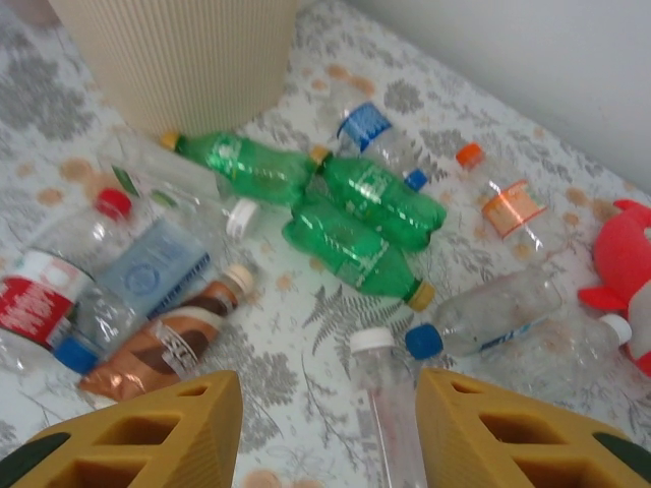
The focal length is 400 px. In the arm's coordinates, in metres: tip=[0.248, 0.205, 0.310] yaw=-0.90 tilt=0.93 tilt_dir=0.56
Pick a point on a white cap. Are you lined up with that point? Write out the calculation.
White cap: at (373, 338)
Where the gripper would land, going straight down: (280, 427)
Error right in the picture ≈ 0.075 m
Error up in the picture ≈ 0.071 m
Picture right, in the arm's axes = (cos(yaw), sin(yaw)) = (cos(-0.90), sin(-0.90)) = (0.622, -0.783)
Picture up, in the arm's axes = (-sin(yaw), cos(yaw)) = (0.783, 0.622)
Move = error right × picture right + error up × picture up = 0.075 × (0.622, -0.783) + 0.071 × (0.783, 0.622) = (0.102, -0.015) m
Target = tip + move = (0.248, 0.205) + (0.102, -0.015) = (0.350, 0.190) m
Distance to move = √(0.102² + (-0.015)²) = 0.103 m
Lined up (within 0.02 m)? 0.103 ≥ 0.02, so no
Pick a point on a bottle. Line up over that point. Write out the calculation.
Bottle: at (351, 249)
Where the gripper would land, going straight down: (280, 427)
Error right in the picture ≈ 0.057 m
Error up in the picture ≈ 0.152 m
Picture right, in the arm's axes = (cos(yaw), sin(yaw)) = (cos(-0.90), sin(-0.90)) = (0.622, -0.783)
Picture up, in the arm's axes = (-sin(yaw), cos(yaw)) = (0.783, 0.622)
Move = error right × picture right + error up × picture up = 0.057 × (0.622, -0.783) + 0.152 × (0.783, 0.622) = (0.154, 0.050) m
Target = tip + move = (0.248, 0.205) + (0.154, 0.050) = (0.402, 0.255) m
Distance to move = √(0.154² + 0.050²) = 0.162 m
Lined up to begin with (within 0.02 m)? 0.162 ≥ 0.02, so no
